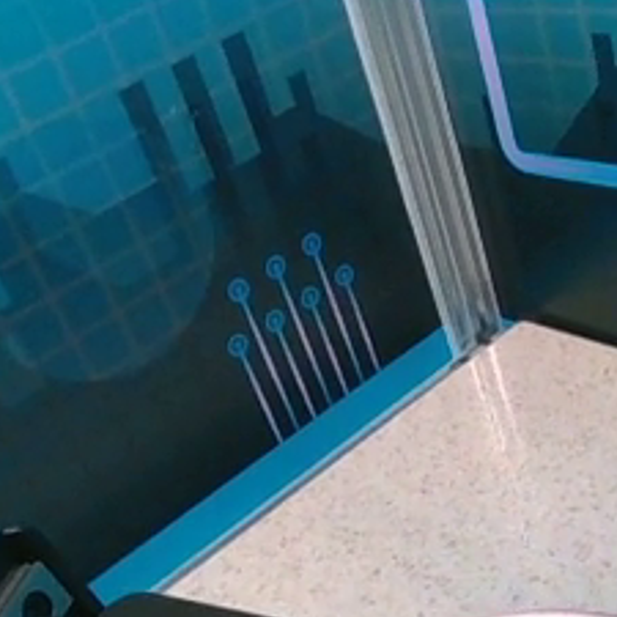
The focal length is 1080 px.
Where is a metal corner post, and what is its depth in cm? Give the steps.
Pixel: (398, 17)
Endpoints: (363, 58), (429, 39)
Size in pixels = √((429 − 363)² + (58 − 39)²) = 69 px
Actual size ≈ 5.3 cm
Depth = focal length × actual size ÷ size in pixels = 1080 × 5.3 ÷ 69 = 83.0 cm
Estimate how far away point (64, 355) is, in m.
0.743
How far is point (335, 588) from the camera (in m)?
0.713
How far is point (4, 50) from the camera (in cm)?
66.3
